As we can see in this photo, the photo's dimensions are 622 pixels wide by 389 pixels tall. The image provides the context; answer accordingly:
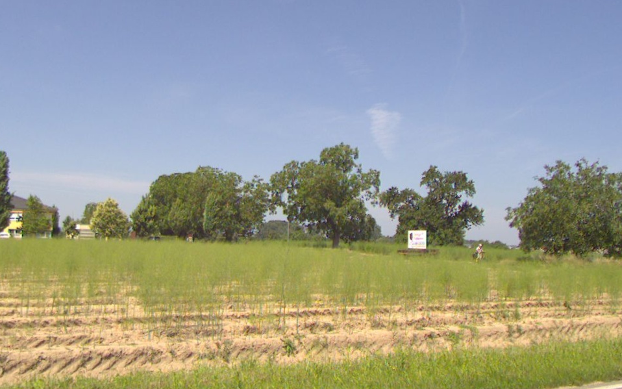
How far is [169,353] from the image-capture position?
9.20 m

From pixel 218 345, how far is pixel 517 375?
14.0 feet

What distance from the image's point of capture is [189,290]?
11894mm

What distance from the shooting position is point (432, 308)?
16390 millimetres

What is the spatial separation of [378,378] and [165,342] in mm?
3664

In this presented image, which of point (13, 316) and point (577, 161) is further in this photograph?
point (577, 161)

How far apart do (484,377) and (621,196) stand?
2056 inches

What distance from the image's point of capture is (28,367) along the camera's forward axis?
7.92 m

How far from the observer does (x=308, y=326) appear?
13.5 metres

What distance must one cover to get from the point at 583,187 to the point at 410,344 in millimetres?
49862

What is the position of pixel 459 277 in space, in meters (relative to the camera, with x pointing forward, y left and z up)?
(18.78, -4.11, -2.30)

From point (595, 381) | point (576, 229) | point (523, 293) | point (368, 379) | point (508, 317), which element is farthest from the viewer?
point (576, 229)

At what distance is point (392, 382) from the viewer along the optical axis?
23.0 feet

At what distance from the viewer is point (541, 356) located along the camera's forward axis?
9.38 meters

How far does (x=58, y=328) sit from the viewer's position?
11.8m

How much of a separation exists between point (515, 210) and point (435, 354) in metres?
48.3

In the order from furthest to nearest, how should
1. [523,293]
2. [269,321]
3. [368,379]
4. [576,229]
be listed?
[576,229] > [523,293] > [269,321] > [368,379]

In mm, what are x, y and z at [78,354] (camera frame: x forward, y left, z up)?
(8312, 3187, -2111)

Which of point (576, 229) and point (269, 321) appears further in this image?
point (576, 229)

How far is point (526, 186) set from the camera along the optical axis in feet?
191

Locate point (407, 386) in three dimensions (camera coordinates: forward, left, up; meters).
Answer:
(7.06, -1.03, -2.01)

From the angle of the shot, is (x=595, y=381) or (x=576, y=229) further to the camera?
(x=576, y=229)

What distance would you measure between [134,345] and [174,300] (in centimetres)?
250
